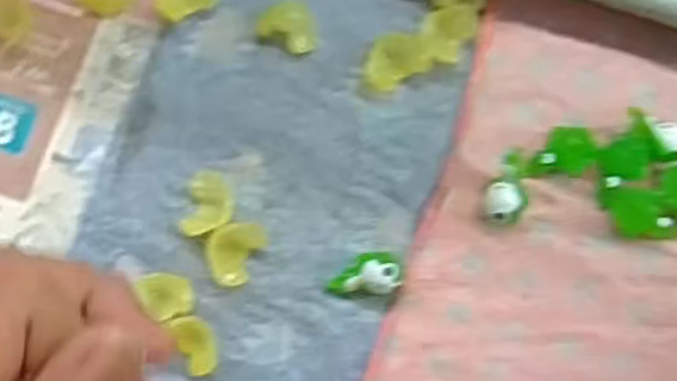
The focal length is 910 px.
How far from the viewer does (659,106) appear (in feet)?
1.13

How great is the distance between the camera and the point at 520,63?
1.132ft

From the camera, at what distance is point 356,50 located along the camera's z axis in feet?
1.13

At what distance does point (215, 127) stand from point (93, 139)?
0.04 m

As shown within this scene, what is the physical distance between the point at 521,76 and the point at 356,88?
61mm

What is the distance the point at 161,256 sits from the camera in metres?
0.33

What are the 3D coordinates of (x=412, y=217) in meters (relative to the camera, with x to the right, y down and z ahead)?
(0.027, 0.010, 0.331)

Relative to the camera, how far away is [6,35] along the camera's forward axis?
1.118 ft

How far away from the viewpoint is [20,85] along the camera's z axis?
340 millimetres

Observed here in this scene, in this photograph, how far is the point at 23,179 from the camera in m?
0.33

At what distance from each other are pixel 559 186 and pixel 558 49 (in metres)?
0.05

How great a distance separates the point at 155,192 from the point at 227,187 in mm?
27

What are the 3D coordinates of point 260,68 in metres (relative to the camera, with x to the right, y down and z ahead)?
(-0.029, -0.045, 0.344)

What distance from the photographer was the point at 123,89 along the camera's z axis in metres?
0.34

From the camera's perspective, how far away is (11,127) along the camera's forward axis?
13.23 inches

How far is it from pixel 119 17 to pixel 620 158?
19.1 cm

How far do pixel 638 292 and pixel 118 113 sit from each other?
0.660 ft

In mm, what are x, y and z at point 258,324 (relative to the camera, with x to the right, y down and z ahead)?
(-29, 48, 322)
